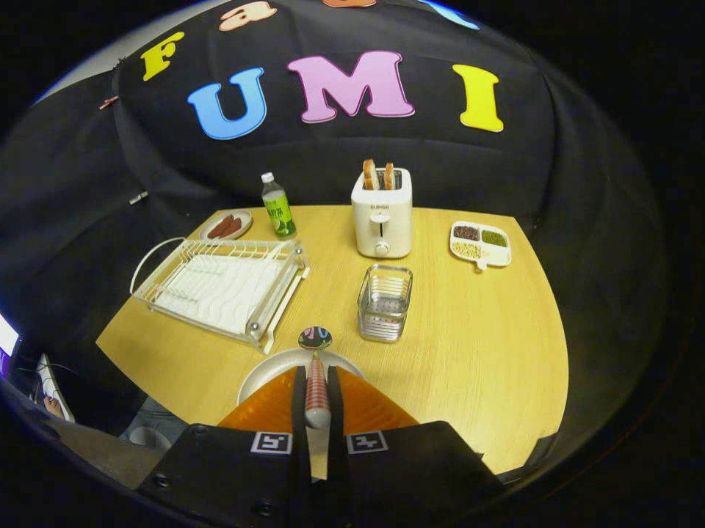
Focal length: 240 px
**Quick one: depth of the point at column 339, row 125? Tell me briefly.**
Depth: 24.6 inches.

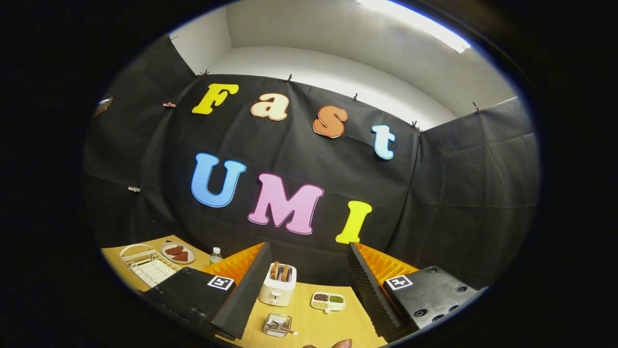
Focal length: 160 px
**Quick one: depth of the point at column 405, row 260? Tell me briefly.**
Depth: 28.9 inches.

